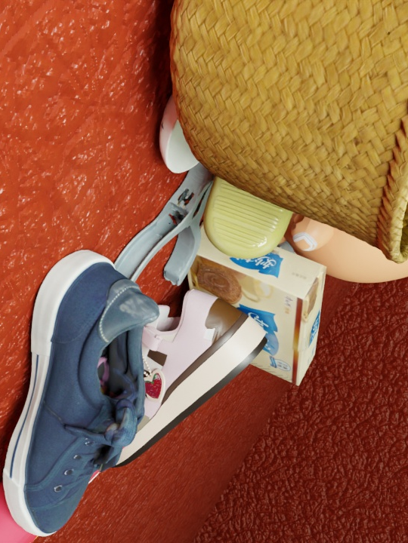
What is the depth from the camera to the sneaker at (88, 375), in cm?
59.8
